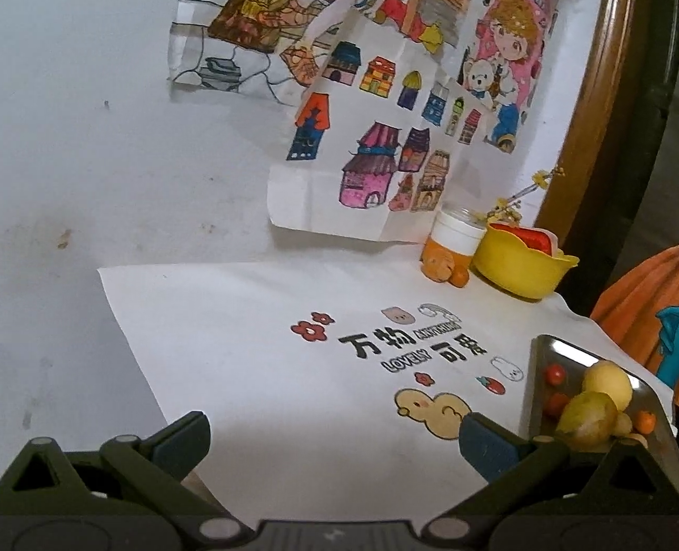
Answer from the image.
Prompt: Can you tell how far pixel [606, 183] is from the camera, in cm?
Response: 74 centimetres.

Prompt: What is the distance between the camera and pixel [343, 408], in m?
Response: 0.25 metres.

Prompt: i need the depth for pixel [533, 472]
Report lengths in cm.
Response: 7 centimetres.

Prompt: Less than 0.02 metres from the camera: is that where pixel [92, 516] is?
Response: No.

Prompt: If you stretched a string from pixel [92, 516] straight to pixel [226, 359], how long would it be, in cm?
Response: 21 centimetres.

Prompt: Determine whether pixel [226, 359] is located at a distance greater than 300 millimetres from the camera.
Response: No.

